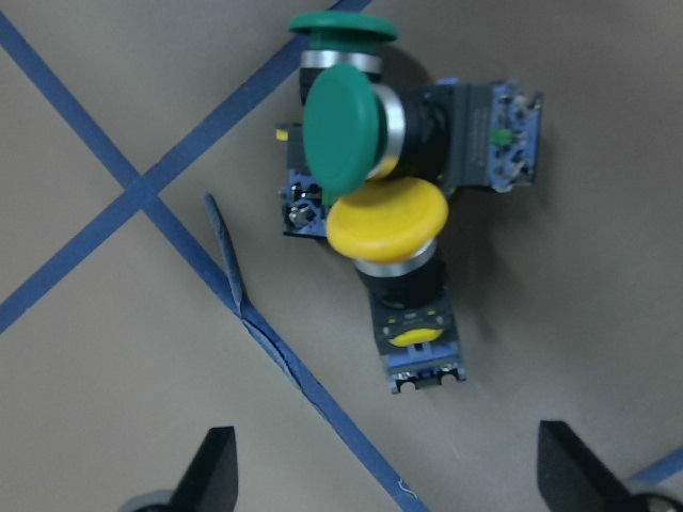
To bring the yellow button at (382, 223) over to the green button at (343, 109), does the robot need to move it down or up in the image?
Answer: up
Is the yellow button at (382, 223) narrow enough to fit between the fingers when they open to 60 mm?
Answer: yes
